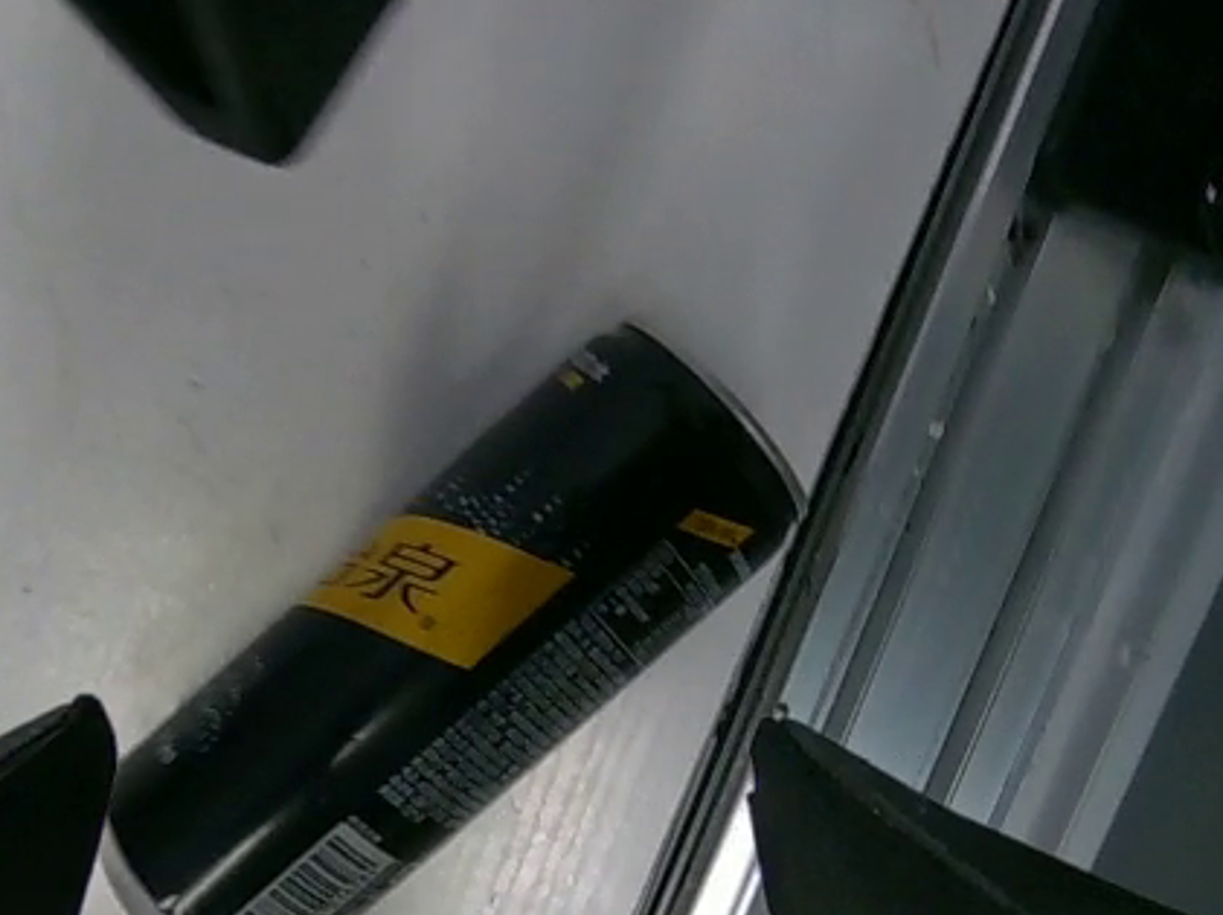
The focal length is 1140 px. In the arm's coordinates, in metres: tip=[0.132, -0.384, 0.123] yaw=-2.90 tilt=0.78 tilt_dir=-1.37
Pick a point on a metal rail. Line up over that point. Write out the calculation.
Metal rail: at (1000, 628)
Spot straight below the gripper: (428, 672)
Gap right in the image ≈ 0.132 m
Gap up in the image ≈ 0.001 m
Image right, in the arm's axes = (cos(yaw), sin(yaw)) = (cos(-2.90), sin(-2.90)) = (-0.971, -0.239)
Image up, in the arm's axes = (-sin(yaw), cos(yaw)) = (0.239, -0.971)
Move = gap right × image right + gap up × image up = 0.132 × (-0.971, -0.239) + 0.001 × (0.239, -0.971) = (-0.128, -0.033) m
Target = tip + move = (0.132, -0.384) + (-0.128, -0.033) = (0.004, -0.417) m
Length of the move = √((-0.128)² + (-0.033)²) = 0.132 m
Lined up already (within 0.02 m)? 0.132 ≥ 0.02, so no
